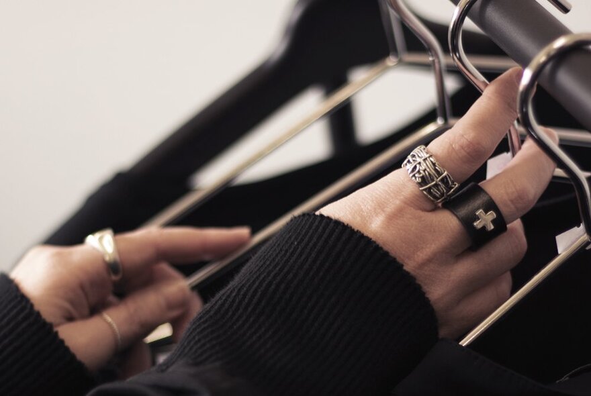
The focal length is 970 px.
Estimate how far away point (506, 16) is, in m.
0.301
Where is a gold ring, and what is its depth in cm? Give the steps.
Location: (107, 251)
Edge pixels: (97, 231), (120, 278)
Size in pixels = √((120 − 97)² + (278 − 231)²) = 52 px
Actual size ≈ 2.4 cm
Depth = focal length × actual size ÷ size in pixels = 970 × 2.4 ÷ 52 = 44.8 cm
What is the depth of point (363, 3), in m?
0.424
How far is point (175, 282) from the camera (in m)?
0.472
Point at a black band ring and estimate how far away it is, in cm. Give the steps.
Location: (477, 214)
Edge pixels: (460, 191), (494, 237)
Size in pixels = √((494 − 460)² + (237 − 191)²) = 57 px
Actual size ≈ 2.0 cm
Depth = focal length × actual size ÷ size in pixels = 970 × 2.0 ÷ 57 = 34.0 cm
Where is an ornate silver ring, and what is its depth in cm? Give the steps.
Location: (430, 175)
Edge pixels: (410, 153), (449, 198)
Size in pixels = √((449 − 410)² + (198 − 153)²) = 60 px
Actual size ≈ 2.0 cm
Depth = focal length × actual size ÷ size in pixels = 970 × 2.0 ÷ 60 = 32.3 cm
